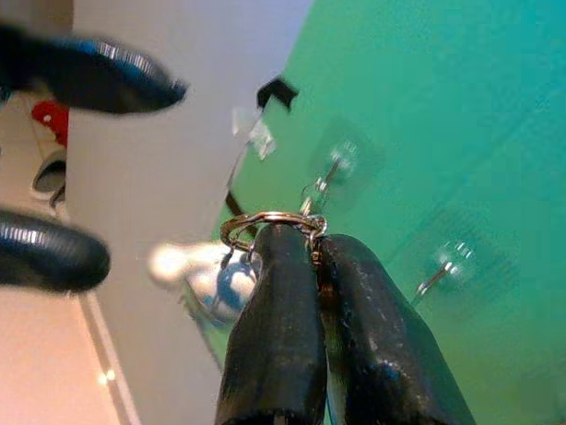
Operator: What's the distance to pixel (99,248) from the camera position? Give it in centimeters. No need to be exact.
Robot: approximately 9cm
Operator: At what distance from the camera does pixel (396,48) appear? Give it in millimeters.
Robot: approximately 218mm
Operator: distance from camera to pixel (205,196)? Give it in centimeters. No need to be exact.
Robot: approximately 42cm
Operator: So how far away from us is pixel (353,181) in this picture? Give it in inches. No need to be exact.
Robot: approximately 10in
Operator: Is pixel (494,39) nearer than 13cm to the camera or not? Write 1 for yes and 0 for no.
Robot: 0
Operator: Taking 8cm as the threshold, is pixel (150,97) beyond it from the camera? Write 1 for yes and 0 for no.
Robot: 1
